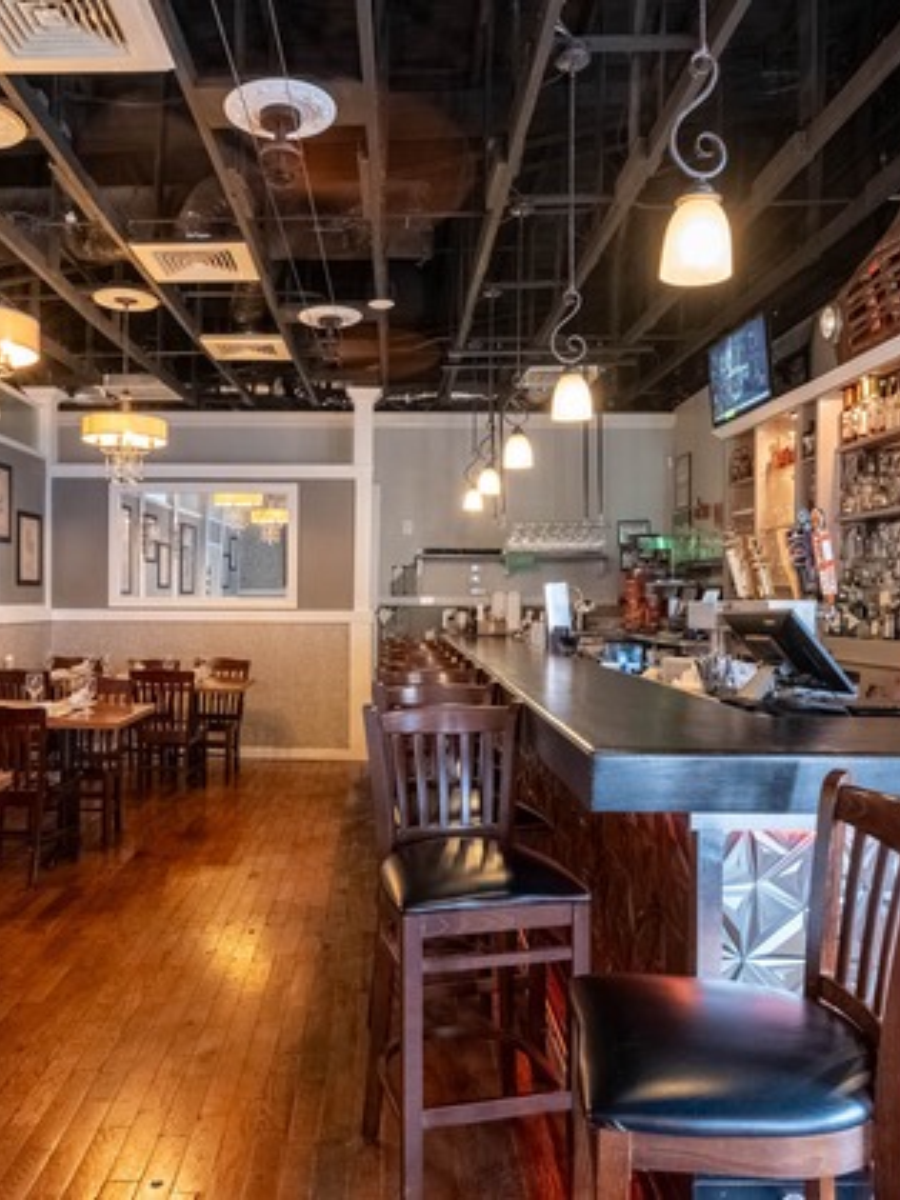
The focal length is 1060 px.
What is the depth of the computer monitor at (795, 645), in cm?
301.6
